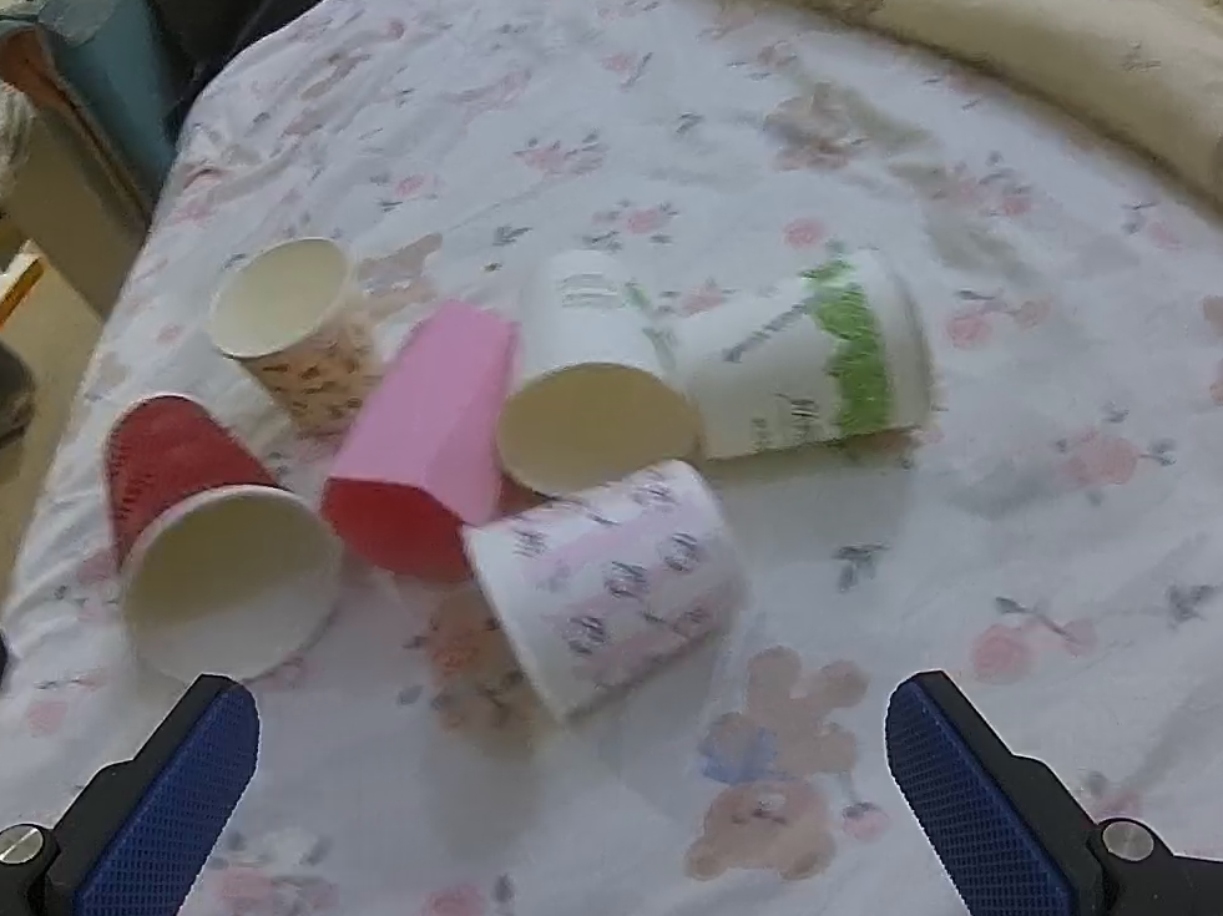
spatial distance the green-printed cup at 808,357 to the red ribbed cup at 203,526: 21.2 centimeters
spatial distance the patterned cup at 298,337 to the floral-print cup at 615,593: 16.9 centimeters
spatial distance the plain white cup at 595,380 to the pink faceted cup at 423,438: 6.3 centimeters
